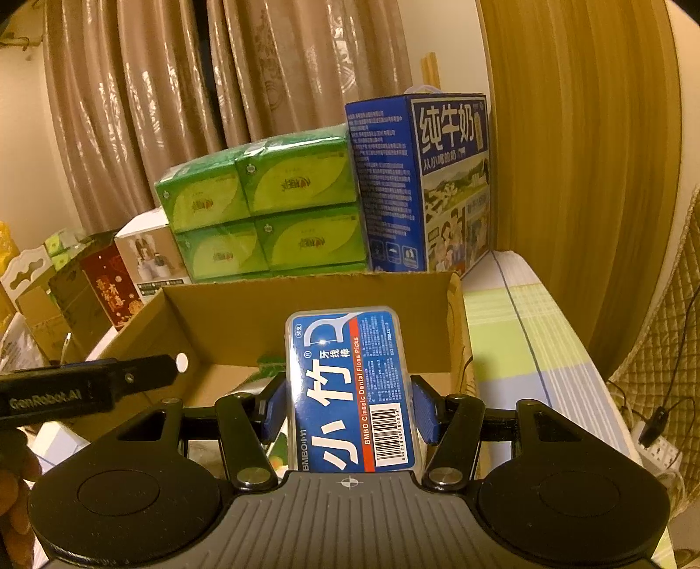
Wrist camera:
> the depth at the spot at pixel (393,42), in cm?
Maybe 98.9cm.
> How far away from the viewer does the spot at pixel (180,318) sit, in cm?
Looks like 37.9cm.
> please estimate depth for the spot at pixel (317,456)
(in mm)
Somewhere near 110mm.
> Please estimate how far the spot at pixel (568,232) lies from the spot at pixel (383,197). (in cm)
They're about 40.1cm apart.
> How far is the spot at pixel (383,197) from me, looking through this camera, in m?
It's 0.384m away.
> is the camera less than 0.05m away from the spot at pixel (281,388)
No.
